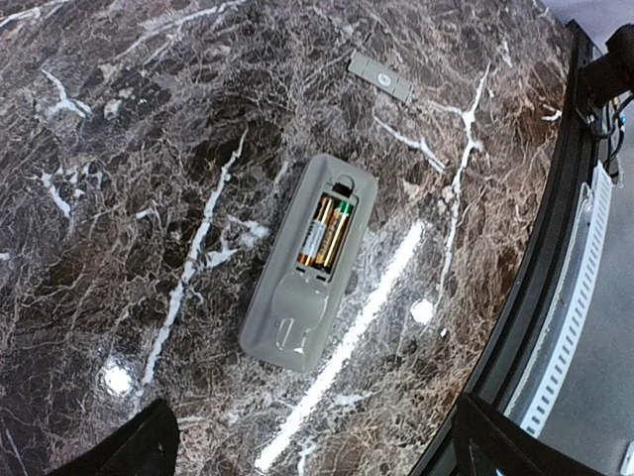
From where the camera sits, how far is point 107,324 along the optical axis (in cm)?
17.7

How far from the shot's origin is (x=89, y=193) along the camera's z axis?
18.6cm

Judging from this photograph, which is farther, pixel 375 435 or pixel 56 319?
pixel 375 435

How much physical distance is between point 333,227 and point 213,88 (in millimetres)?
129

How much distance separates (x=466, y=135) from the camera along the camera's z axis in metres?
0.268

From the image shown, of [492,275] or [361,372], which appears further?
[492,275]

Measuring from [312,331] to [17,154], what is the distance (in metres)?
0.237

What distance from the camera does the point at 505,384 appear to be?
23.7 centimetres

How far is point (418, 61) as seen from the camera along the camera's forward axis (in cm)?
26.9

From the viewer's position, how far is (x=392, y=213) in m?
0.235

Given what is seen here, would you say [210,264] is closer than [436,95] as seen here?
Yes

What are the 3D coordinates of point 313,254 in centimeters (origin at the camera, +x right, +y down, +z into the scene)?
(0.3, 0.9, 19.5)

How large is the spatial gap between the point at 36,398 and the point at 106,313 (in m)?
0.083

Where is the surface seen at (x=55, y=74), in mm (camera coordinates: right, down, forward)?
(-193, -125, 188)

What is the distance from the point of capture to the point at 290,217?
0.654ft

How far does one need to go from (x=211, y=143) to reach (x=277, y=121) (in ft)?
0.158

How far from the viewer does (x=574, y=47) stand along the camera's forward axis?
38.6cm
